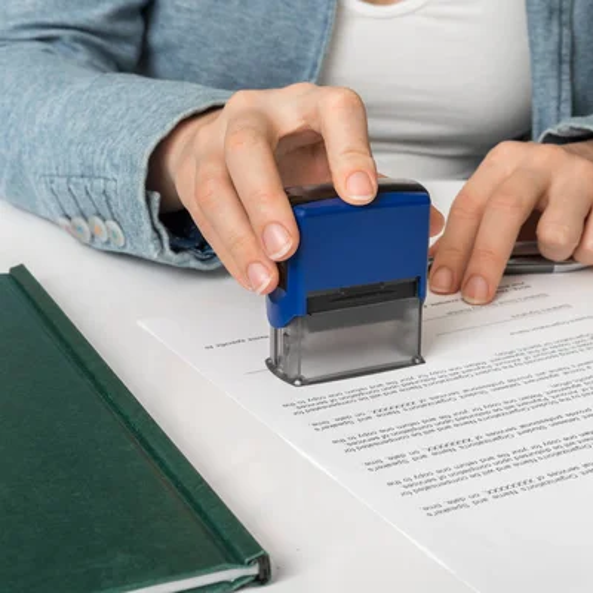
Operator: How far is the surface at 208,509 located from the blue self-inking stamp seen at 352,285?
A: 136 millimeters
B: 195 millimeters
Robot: A
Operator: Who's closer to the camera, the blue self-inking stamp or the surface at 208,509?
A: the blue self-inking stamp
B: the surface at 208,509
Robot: B
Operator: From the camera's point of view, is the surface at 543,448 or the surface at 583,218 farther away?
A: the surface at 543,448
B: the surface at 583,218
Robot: B
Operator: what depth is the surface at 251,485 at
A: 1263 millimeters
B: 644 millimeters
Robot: B
